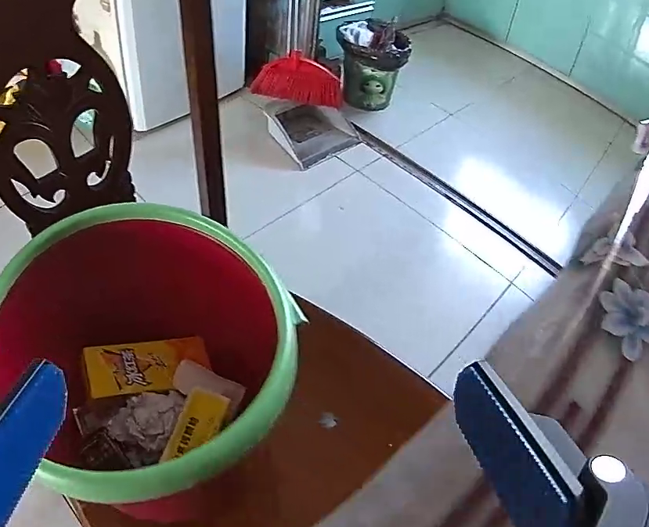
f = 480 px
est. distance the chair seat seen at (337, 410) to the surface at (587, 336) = 35.3 cm
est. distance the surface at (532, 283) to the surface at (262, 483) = 107.0 cm
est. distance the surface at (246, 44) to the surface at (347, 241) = 90.2 cm
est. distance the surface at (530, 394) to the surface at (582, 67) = 251.9 cm
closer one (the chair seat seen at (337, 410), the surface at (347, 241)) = The chair seat seen at (337, 410)
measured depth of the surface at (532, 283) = 130.8 cm
